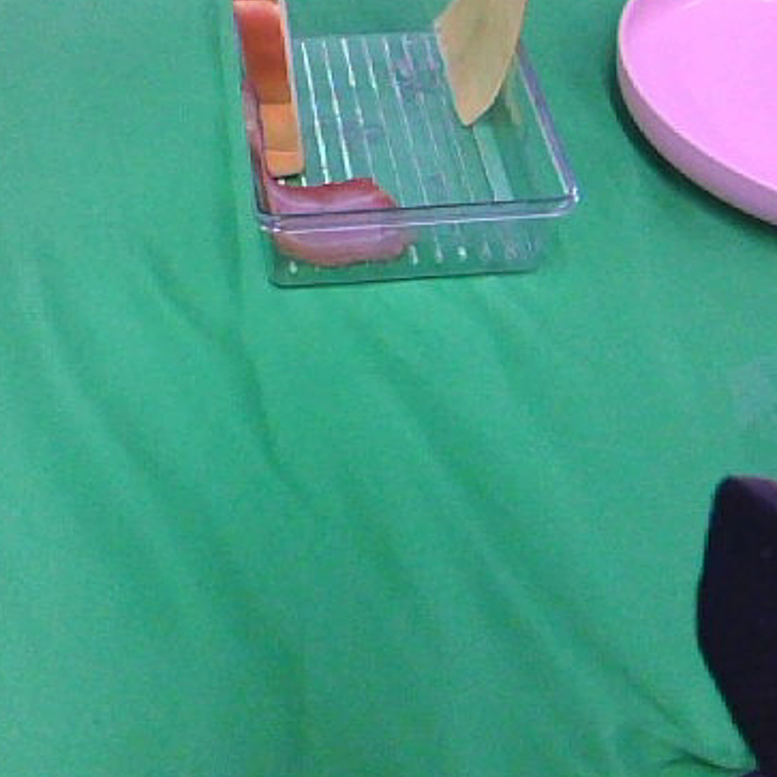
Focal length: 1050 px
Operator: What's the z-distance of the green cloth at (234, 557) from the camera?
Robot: 38 centimetres
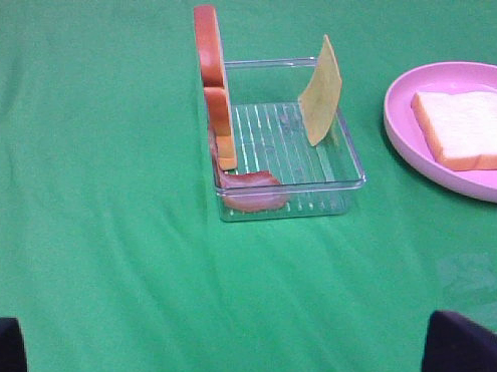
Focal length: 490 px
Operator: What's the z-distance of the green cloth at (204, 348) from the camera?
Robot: 38 centimetres
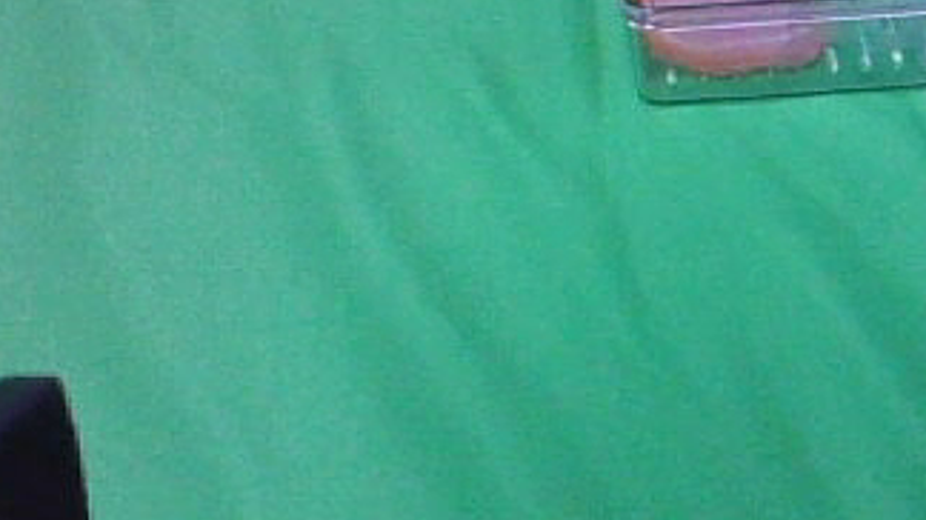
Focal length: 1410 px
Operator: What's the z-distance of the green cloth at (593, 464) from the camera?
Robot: 38 centimetres
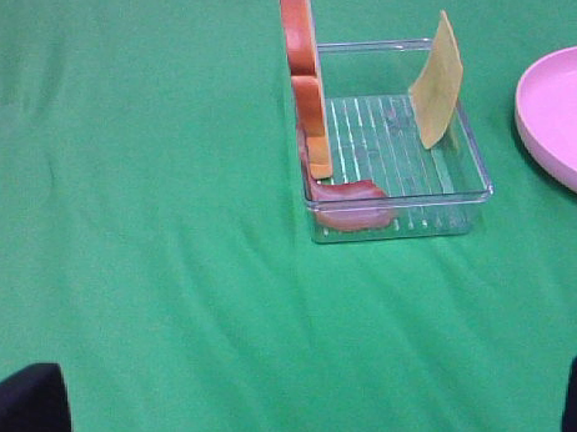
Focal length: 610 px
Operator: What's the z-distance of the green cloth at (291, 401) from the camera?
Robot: 38 centimetres
